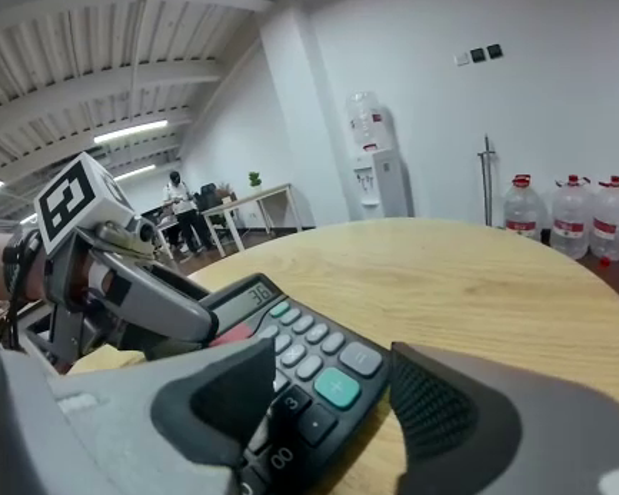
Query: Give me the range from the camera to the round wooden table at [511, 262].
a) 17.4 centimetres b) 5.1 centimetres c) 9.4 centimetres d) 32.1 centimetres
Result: a)
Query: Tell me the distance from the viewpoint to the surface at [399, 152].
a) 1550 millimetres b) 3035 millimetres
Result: a)
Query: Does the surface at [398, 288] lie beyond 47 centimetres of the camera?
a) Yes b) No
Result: b)
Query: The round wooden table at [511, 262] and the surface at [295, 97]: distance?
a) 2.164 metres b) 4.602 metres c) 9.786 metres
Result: a)
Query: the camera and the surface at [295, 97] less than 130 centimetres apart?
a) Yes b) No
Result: b)
